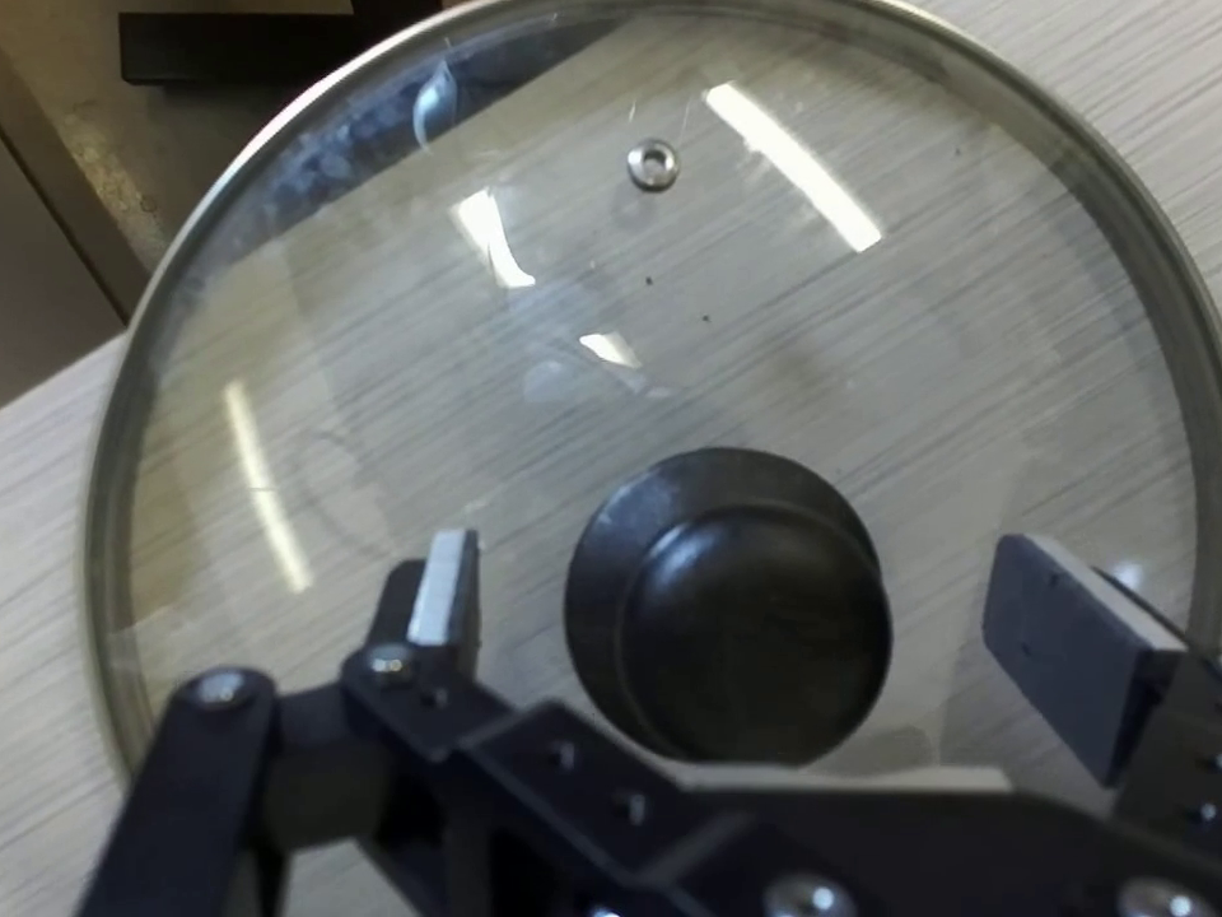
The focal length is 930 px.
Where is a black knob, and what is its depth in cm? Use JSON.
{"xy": [726, 600], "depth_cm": 14.8}
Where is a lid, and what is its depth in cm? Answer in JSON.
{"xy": [624, 233], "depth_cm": 20.0}
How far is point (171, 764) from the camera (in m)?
0.095
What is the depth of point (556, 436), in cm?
20.2
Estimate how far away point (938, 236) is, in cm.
20.3
